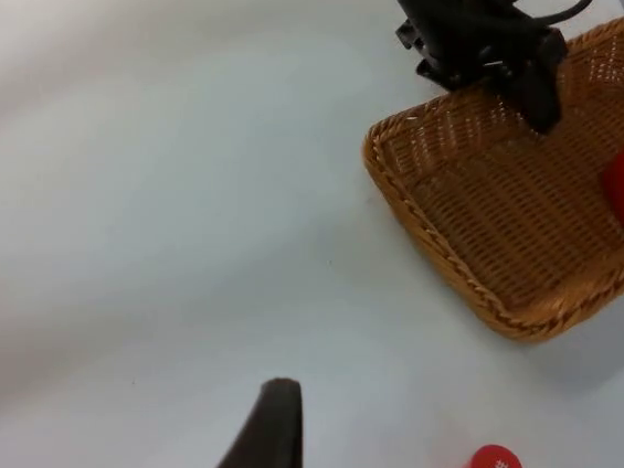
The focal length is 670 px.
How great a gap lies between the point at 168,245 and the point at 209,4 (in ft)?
0.915

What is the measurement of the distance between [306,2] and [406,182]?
0.249 m

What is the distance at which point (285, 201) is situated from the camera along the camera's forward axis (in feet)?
1.777

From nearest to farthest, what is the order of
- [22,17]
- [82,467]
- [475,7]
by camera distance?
[82,467] → [475,7] → [22,17]

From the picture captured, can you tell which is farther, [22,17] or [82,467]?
[22,17]

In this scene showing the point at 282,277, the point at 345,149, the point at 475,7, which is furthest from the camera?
the point at 345,149

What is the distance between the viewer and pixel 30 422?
43.8cm

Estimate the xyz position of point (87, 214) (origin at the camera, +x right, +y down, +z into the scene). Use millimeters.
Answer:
(-176, -15, 527)

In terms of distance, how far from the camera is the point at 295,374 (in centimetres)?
46.2

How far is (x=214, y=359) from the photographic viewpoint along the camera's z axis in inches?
18.36

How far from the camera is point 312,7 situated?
671 mm

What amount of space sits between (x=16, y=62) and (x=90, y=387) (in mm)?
329

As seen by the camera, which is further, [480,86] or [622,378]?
[480,86]

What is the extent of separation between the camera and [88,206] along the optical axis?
0.531 meters

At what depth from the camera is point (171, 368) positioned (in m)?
0.462

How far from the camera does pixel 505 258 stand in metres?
0.508

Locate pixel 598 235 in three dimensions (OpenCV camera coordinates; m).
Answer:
(0.218, 0.001, 0.523)

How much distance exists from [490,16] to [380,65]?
0.173 m

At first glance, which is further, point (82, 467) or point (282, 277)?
point (282, 277)

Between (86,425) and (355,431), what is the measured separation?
176 mm

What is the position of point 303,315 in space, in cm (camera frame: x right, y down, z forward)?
(-0.6, 5.9, 48.7)

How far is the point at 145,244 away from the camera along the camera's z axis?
0.515 meters

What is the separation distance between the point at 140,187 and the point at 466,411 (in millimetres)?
302
